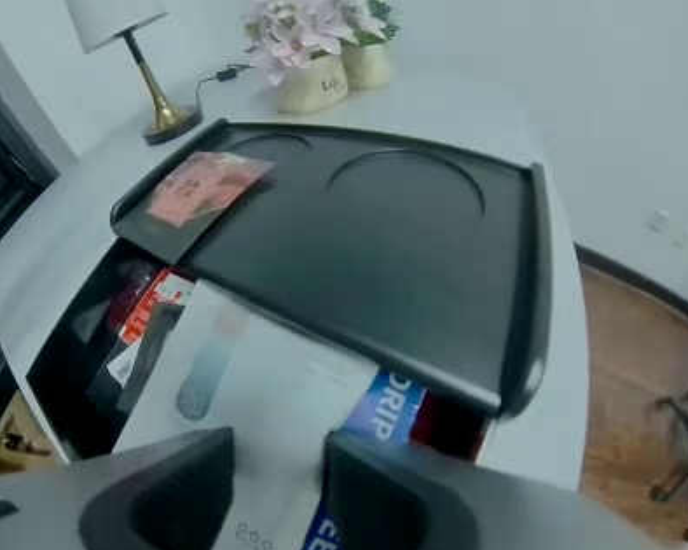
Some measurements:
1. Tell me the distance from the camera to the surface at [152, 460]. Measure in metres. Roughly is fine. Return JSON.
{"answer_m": 0.05}
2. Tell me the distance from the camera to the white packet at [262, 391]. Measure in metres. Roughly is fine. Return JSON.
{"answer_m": 0.10}
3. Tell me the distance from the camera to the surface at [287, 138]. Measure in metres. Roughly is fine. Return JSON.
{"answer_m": 0.18}
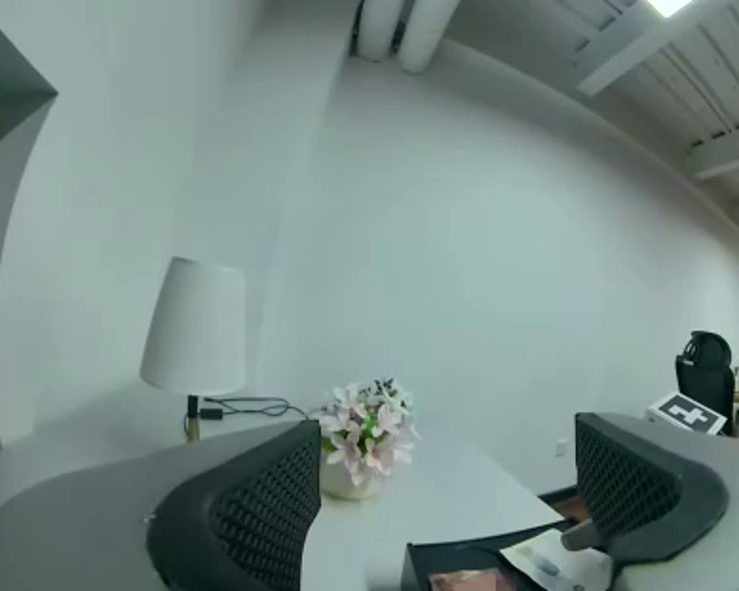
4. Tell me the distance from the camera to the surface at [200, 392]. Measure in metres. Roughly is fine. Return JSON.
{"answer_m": 0.36}
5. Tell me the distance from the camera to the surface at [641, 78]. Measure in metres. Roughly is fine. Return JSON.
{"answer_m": 1.02}
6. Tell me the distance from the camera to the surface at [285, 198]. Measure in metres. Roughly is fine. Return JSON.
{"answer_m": 0.94}
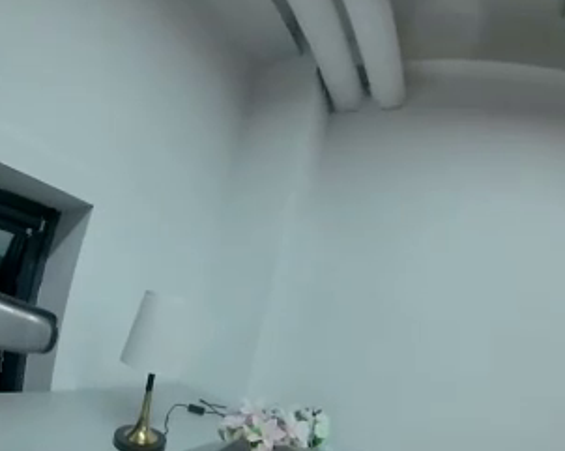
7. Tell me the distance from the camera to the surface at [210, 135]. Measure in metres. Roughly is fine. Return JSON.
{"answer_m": 1.30}
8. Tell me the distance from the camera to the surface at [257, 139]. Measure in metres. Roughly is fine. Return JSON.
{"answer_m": 1.44}
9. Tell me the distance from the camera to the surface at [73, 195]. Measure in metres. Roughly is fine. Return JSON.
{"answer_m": 0.74}
